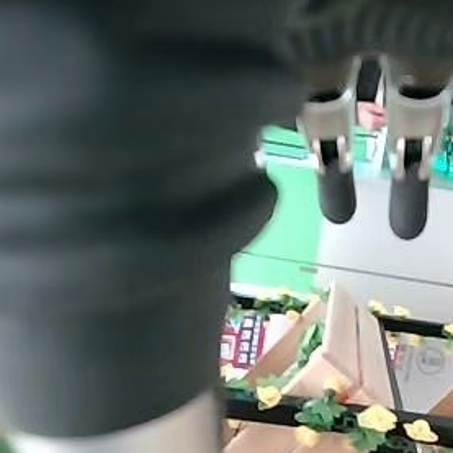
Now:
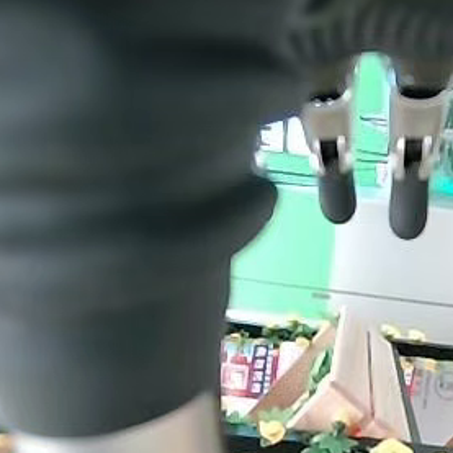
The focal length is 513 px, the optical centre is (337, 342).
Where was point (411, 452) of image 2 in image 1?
[395, 417]
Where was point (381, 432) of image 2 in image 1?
[368, 399]
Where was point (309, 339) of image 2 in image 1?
[299, 312]
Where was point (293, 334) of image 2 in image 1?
[284, 307]
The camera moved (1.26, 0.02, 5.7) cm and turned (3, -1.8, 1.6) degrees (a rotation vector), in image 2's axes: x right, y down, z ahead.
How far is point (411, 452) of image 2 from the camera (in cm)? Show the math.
Same point in image 1: (395, 417)
Lens distortion: small
Corrected for the turn = (395, 417) rotated by (-3, 1.8, -1.6) degrees = (414, 443)
Shift in y = 443 - 452 = -9 px, too small to triangulate
Estimated depth ~ 64.9 cm
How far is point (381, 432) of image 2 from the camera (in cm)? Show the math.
Same point in image 1: (368, 399)
Lens distortion: small
Corrected for the turn = (368, 399) rotated by (-3, 1.8, -1.6) degrees = (386, 425)
Shift in y = 425 - 432 = -7 px, too small to triangulate
Estimated depth ~ 69.9 cm
